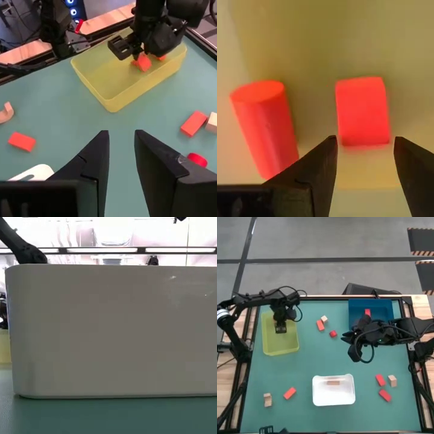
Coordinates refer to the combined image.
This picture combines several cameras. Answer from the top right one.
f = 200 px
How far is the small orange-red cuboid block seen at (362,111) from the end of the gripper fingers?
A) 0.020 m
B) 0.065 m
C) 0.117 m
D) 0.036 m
A
